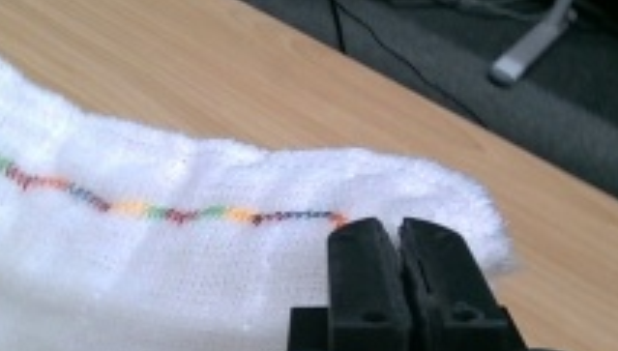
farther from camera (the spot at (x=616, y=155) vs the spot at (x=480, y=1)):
the spot at (x=480, y=1)
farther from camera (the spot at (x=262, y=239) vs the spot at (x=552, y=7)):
the spot at (x=552, y=7)
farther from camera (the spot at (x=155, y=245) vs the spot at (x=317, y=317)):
the spot at (x=155, y=245)
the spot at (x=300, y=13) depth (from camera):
5.6 ft
